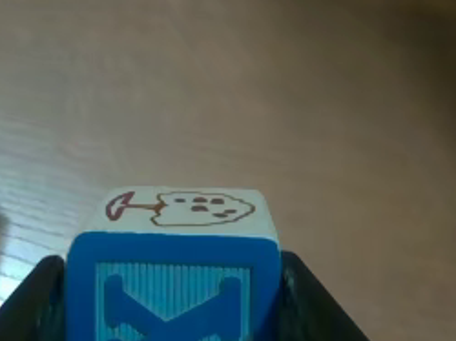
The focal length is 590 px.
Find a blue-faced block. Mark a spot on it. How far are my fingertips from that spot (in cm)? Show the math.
Where the fingertips would meet: at (159, 306), depth ≈ 9.5 cm
Blue-faced block: at (172, 276), depth ≈ 8.3 cm
Forward = object depth - fingertip depth = 8.3 - 9.5 = -1.2 cm
Right of the fingertips ≈ 0.2 cm
Down from the fingertips ≈ -0.9 cm
Total distance = √(forward² + right² + down²) = √((-1.2)² + 0.2² + (-0.9)²) = 1.5 cm
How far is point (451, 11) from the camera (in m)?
0.276
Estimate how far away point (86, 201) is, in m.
0.267
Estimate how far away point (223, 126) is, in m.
0.271
